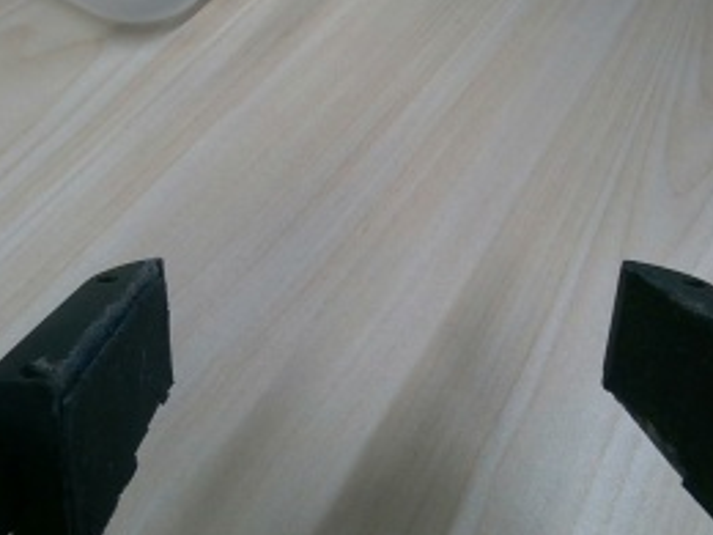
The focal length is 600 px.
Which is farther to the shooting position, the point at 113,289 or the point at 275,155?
the point at 275,155

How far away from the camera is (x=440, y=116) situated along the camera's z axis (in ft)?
0.583

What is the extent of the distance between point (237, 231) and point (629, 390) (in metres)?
0.099

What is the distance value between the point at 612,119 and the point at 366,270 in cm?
9.5

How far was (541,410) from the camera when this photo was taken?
140mm

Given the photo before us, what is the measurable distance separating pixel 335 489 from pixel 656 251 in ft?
0.351

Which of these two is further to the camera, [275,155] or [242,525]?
[275,155]

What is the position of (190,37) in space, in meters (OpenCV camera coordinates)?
(-0.051, -0.071, 0.181)

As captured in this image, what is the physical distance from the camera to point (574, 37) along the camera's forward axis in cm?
20.0

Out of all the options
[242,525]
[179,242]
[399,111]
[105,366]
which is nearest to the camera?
[105,366]

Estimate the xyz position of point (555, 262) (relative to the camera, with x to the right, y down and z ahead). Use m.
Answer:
(0.052, -0.002, 0.159)

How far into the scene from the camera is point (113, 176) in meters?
0.156

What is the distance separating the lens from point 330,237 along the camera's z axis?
15.5 cm

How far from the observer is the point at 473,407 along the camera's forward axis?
0.139 m

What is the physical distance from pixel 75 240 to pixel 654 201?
158mm

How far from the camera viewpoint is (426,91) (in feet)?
0.595

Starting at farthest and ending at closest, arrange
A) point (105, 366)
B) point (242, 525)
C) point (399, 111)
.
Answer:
point (399, 111), point (242, 525), point (105, 366)

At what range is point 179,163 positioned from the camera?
0.524 ft

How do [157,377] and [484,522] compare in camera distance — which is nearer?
[157,377]

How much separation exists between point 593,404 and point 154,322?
0.347 ft

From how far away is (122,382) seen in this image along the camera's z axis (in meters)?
0.074

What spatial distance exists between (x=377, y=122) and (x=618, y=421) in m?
0.101

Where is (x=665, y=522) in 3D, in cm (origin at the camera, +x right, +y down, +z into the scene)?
(6.7, 5.6, 13.2)
